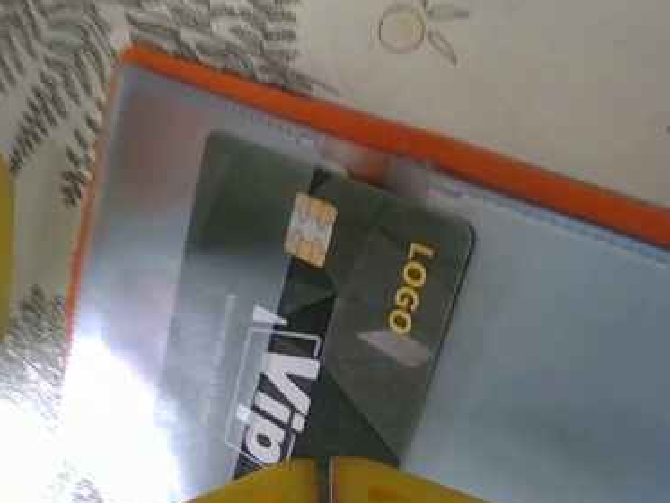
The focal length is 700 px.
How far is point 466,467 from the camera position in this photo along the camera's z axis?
0.124m

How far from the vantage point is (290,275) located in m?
0.135

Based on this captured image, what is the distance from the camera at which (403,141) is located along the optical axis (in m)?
0.118

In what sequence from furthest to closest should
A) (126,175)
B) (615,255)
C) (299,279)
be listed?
(126,175), (299,279), (615,255)

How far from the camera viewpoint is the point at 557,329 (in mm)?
114

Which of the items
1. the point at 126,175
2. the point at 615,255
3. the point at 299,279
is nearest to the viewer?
the point at 615,255

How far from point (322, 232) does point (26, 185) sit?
90mm

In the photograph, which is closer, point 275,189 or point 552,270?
point 552,270

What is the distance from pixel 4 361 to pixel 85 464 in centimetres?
3.8

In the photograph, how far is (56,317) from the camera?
0.176 metres

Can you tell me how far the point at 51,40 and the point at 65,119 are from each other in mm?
19

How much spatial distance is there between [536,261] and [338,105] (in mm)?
45

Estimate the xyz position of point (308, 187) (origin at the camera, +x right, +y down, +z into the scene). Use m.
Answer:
(-0.005, -0.012, 0.131)

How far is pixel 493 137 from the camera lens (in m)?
0.116

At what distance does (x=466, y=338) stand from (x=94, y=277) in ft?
0.299

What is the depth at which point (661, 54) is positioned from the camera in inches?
4.02

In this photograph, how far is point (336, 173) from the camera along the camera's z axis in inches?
5.04

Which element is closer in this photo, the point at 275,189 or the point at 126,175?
the point at 275,189

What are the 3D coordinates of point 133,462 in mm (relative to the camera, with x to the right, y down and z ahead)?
(-48, 50, 168)

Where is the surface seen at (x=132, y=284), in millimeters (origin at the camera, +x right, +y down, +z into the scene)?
(-46, 7, 158)

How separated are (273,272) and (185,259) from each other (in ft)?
0.075

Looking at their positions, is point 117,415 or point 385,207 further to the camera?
point 117,415

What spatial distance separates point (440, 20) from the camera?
0.117m
